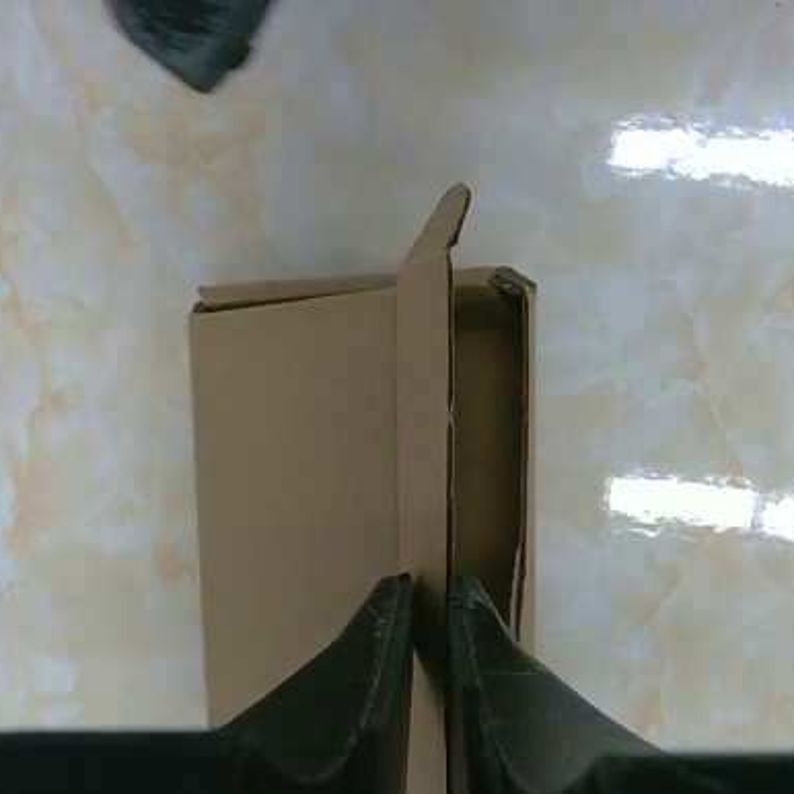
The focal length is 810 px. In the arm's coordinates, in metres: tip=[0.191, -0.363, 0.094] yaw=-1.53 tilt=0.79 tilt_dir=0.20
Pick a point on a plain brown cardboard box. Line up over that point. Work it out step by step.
Plain brown cardboard box: at (365, 402)
Going straight down, the gripper lands at: (429, 598)
Offset right in the picture ~ -0.020 m
Offset up in the picture ~ 0.037 m
Picture right, in the arm's axes = (cos(yaw), sin(yaw)) = (cos(-1.53), sin(-1.53)) = (0.041, -0.999)
Picture up, in the arm's axes = (-sin(yaw), cos(yaw)) = (0.999, 0.041)
Move = offset right * picture right + offset up * picture up = -0.020 * (0.041, -0.999) + 0.037 * (0.999, 0.041) = (0.036, 0.021) m
New position = tip + move = (0.191, -0.363) + (0.036, 0.021) = (0.227, -0.342) m
Length of the move = sqrt(0.036**2 + 0.021**2) = 0.042 m
Lined up before moving (within 0.02 m)? 0.042 >= 0.02, so no
